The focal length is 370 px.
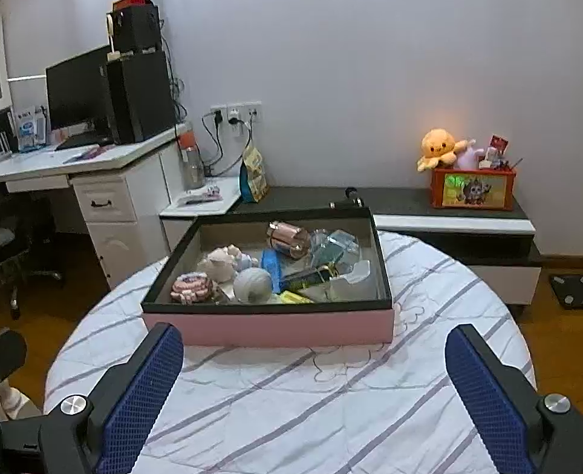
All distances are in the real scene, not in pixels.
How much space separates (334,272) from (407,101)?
121.0cm

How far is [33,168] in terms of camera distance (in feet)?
4.576

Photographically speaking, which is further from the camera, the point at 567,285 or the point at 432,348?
the point at 567,285

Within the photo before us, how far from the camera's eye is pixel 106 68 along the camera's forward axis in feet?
4.168

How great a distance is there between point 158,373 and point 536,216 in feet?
5.937

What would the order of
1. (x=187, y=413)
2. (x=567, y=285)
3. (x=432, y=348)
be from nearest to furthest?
(x=187, y=413) < (x=432, y=348) < (x=567, y=285)

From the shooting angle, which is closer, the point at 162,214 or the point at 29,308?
the point at 162,214

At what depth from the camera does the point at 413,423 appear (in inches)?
11.36

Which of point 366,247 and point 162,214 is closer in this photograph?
point 366,247

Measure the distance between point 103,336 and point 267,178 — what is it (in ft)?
4.461

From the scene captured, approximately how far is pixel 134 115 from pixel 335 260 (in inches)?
49.43

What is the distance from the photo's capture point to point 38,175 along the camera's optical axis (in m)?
1.371

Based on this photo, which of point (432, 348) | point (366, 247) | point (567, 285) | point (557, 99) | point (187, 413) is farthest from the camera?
point (567, 285)

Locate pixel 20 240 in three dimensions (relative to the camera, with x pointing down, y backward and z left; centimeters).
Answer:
(2.7, -160.4, 144.2)

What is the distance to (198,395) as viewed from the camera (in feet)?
1.131

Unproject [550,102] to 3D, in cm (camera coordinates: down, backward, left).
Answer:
(-56.6, -122.3, -108.5)

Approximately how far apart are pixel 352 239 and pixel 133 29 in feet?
4.421

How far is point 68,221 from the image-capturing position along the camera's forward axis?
2.233 metres

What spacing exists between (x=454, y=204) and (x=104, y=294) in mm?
1702

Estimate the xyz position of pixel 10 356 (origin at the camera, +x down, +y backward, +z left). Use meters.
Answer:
(0.051, -0.120, 0.121)

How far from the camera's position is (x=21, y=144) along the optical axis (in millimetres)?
1942

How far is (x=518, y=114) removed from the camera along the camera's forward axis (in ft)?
4.243

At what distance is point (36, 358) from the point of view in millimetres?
1332
